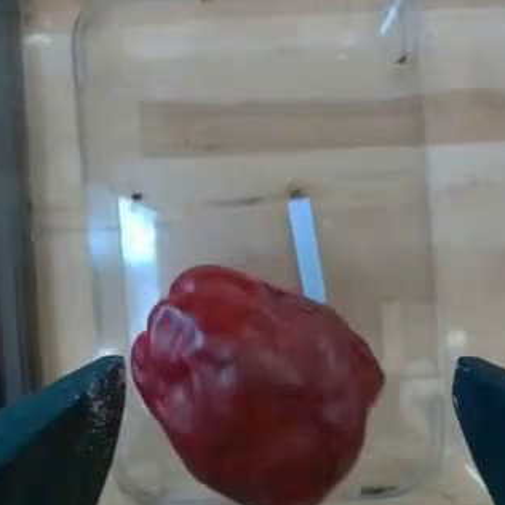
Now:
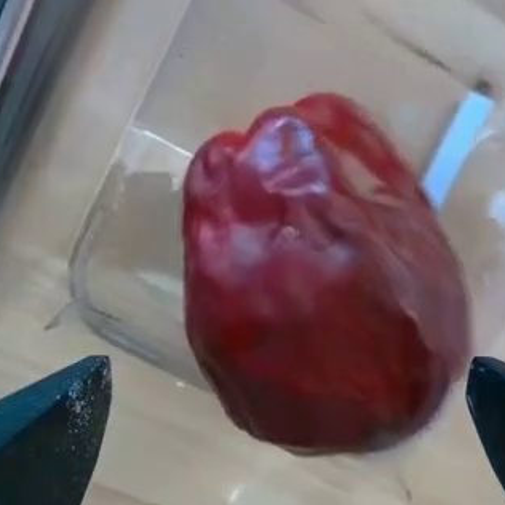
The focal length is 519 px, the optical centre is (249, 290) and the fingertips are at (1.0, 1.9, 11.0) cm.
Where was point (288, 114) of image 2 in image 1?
[163, 304]
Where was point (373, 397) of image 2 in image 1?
[309, 449]
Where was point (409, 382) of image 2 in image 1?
[324, 425]
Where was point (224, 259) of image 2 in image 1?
[177, 416]
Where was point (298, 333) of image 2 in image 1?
[238, 435]
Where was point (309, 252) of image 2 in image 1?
[213, 383]
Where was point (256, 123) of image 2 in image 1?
[150, 320]
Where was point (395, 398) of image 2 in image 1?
[324, 441]
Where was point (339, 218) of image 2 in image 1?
[218, 351]
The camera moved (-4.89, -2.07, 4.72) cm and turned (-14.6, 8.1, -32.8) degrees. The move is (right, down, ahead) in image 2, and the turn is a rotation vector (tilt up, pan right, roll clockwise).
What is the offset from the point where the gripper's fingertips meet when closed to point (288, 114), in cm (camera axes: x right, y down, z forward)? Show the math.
In image 1: (163, 304)
Lens distortion: small
Corrected for the turn = (163, 304) rotated by (14.6, -8.1, 32.8) degrees = (130, 100)
Shift in x = 130 - 288 = -158 px
Pixels from centre = 130 - 249 = -119 px
Depth = (focal length · move right - pixels from centre · move ahead) / shift = (519 · (-4.89) - (-119) · 4.72) / (-158) = (-2537.91 - (-561.68)) / (-158) = -1976.23 / (-158) = 12.5 cm
Right of the camera = (x - centre x) · depth / focal length = (288 - 249) · 12.5 / 519 = 0.9 cm
Down from the camera = (y - centre y) · depth / focal length = (114 - 290) · 12.5 / 519 = -4.2 cm
From the fingertips = (right, down, depth) - fingertips = (0.9, -4.2, 12.5) - (1.0, 1.9, 11.0) = (-0.1, -6.1, 1.5) cm
Between the fingers? no
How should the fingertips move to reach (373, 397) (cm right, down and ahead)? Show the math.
In image 1: (309, 449)
Lens distortion: small
Corrected for the turn = (309, 449) rotated by (14.6, -8.1, 32.8) degrees = (182, 306)
Shift in x = 182 - 373 = -191 px
Pixels from centre = 182 - 249 = -67 px
Depth = (focal length · move right - pixels from centre · move ahead) / shift = (519 · (-4.89) - (-67) · 4.72) / (-191) = (-2537.91 - (-316.24)) / (-191) = -2221.67 / (-191) = 11.6 cm
Right of the camera = (x - centre x) · depth / focal length = (373 - 249) · 11.6 / 519 = 2.8 cm
Down from the camera = (y - centre y) · depth / focal length = (397 - 290) · 11.6 / 519 = 2.4 cm
From the fingertips = (right, down, depth) - fingertips = (2.8, 2.4, 11.6) - (1.0, 1.9, 11.0) = (1.8, 0.5, 0.6) cm
Between the fingers? yes
